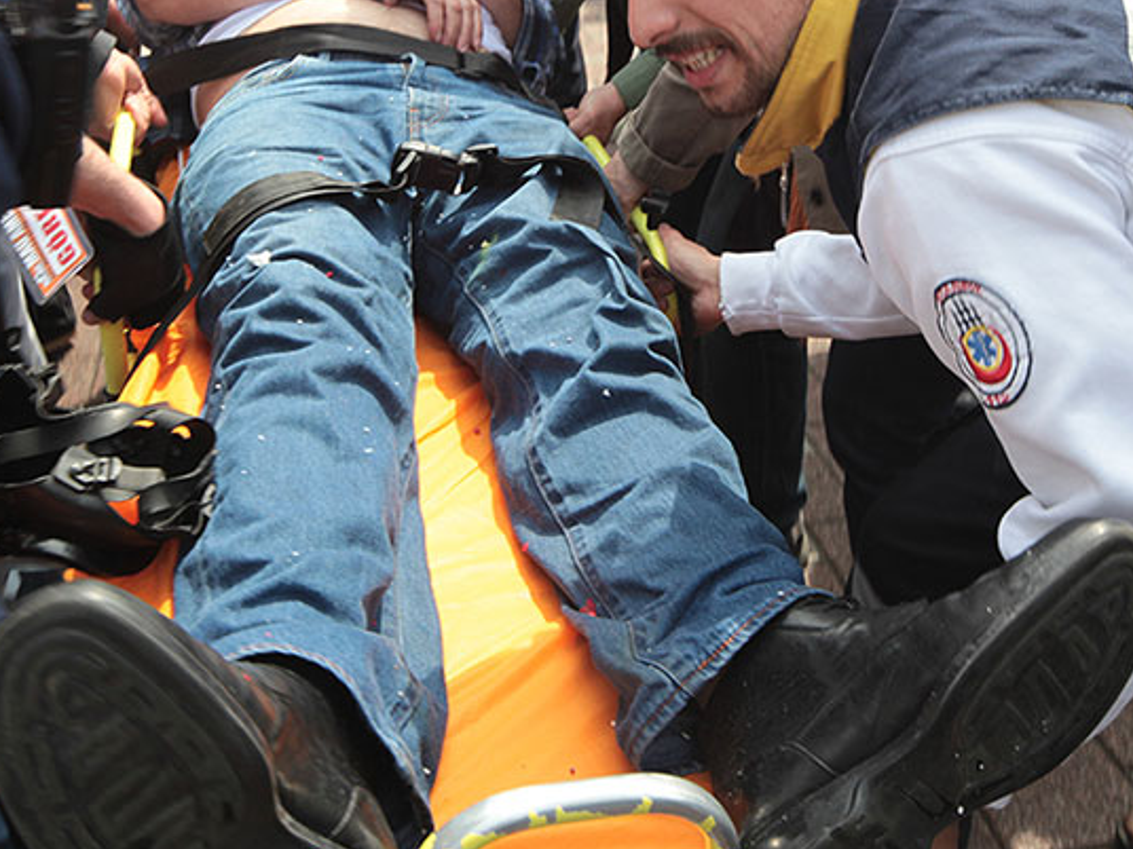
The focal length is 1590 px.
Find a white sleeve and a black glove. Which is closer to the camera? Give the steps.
White sleeve: pixel (1062, 328), depth ≈ 97.4 cm
Black glove: pixel (138, 271), depth ≈ 160.2 cm
Compare the depths: 97.4 < 160.2
Answer: white sleeve
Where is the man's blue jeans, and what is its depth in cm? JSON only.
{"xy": [358, 393], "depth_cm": 135.6}
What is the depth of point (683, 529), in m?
1.23
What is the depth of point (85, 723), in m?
0.88
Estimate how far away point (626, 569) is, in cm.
122.3
